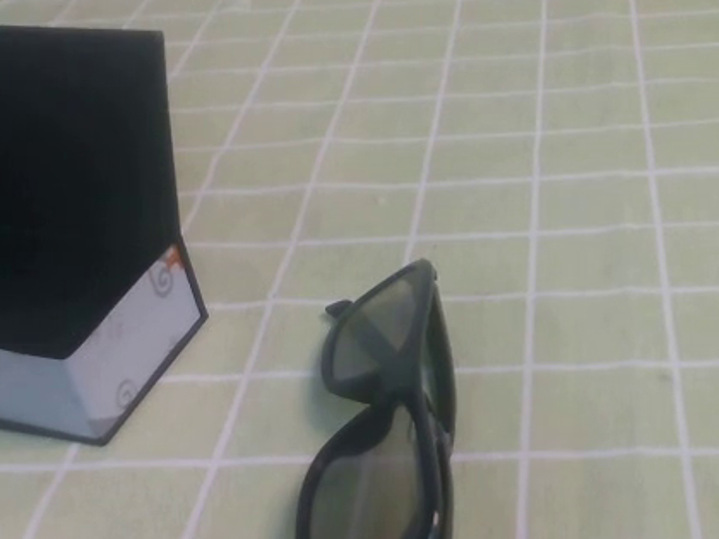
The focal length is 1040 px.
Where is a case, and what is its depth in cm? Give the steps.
Location: (69, 214)
Endpoints: (82, 29), (82, 440)
Apparent span = 440 - 29 = 411 px
Actual span ≈ 13.2 cm
Depth = focal length × actual span / apparent span = 1040 × 13.2 / 411 = 33.4 cm
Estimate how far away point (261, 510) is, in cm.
31.3
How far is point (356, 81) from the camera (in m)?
0.522
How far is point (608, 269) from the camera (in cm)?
38.0
